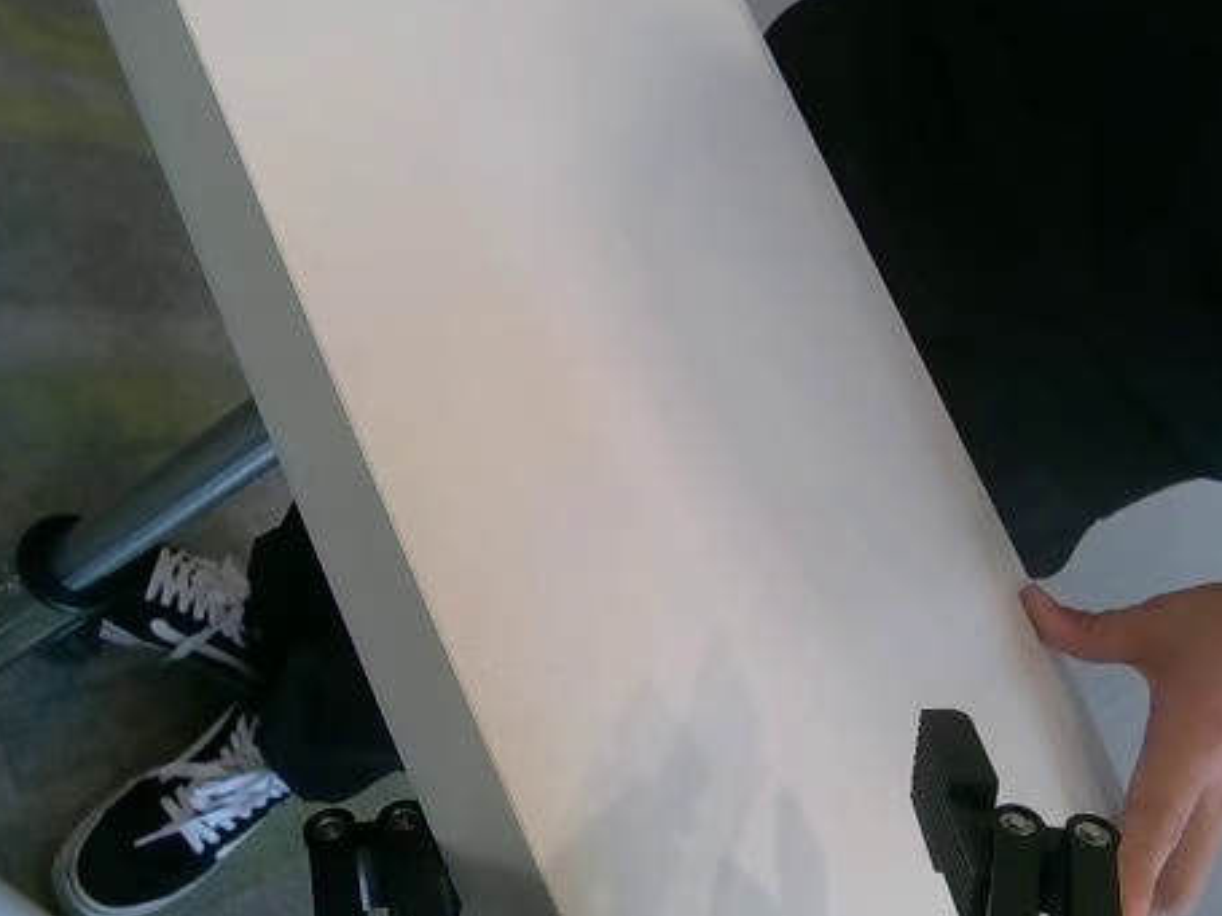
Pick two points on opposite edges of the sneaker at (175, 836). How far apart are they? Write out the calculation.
True size: about 10.4 cm
Edge pixels: (134, 780), (205, 877)
Apparent size = sqrt((205 - 134)^2 + (877 - 780)^2) = 120 px
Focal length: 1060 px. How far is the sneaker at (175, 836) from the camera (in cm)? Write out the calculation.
Depth = focal length * true size / apparent size = 1060 * 10.4 / 120 = 91.9 cm
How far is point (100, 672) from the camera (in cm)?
94.2
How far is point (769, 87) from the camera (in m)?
0.48
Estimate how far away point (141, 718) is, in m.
0.95
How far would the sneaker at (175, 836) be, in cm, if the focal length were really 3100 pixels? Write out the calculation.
Depth = focal length * true size / apparent size = 3100 * 10.4 / 120 = 268.7 cm
